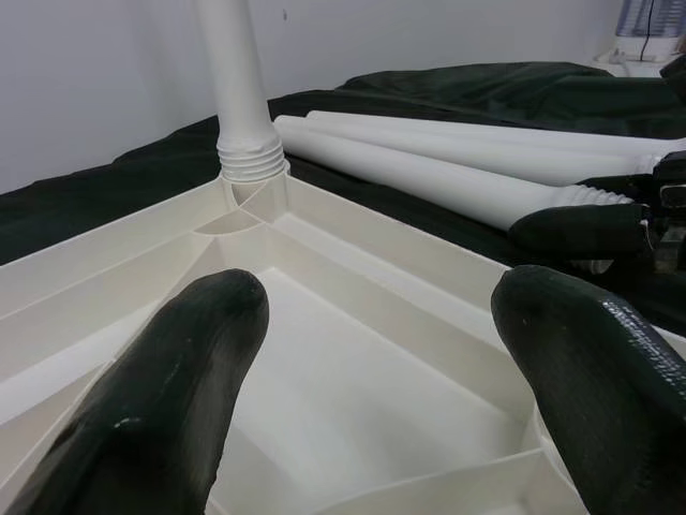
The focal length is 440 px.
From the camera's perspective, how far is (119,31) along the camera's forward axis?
18.26 inches

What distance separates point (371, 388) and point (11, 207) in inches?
16.70

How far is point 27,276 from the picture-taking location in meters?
0.29

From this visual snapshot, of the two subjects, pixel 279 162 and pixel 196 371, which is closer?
pixel 196 371

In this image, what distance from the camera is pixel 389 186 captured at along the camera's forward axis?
0.41m

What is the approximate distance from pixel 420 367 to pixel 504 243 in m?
0.12

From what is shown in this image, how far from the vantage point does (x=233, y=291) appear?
86 millimetres

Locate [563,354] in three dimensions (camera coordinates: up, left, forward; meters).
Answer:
(-0.017, -0.038, 0.076)

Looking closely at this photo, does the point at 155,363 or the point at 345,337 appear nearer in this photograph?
the point at 155,363

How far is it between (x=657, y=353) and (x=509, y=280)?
0.04m

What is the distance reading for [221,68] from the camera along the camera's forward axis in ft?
1.02

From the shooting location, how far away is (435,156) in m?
0.40

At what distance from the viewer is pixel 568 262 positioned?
0.26 m

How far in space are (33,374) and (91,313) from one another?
45 mm

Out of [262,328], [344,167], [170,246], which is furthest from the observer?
[344,167]

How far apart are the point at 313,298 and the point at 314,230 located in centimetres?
8.3

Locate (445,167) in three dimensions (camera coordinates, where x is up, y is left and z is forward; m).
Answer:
(0.074, -0.081, 0.358)

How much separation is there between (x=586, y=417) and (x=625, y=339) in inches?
0.59

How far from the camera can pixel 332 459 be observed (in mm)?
210

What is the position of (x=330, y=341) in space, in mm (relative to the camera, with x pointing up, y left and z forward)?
(-52, 11, 273)

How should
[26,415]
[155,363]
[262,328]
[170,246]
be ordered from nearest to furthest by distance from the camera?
[155,363] < [262,328] < [26,415] < [170,246]

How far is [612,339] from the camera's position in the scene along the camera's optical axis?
6.6 cm
